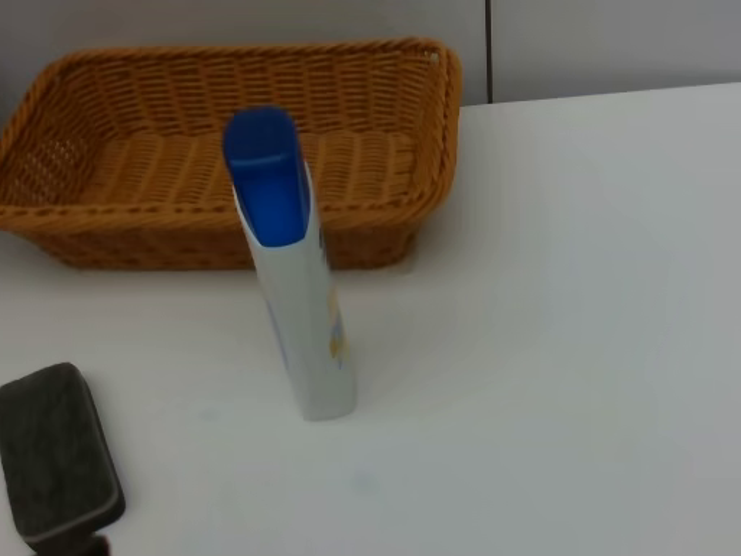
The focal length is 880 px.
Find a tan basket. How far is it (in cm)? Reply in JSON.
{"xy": [106, 172], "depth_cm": 63.2}
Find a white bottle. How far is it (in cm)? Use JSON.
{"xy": [272, 187], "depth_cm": 35.7}
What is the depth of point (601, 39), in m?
0.670
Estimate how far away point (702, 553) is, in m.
0.403
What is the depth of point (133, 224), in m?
0.492
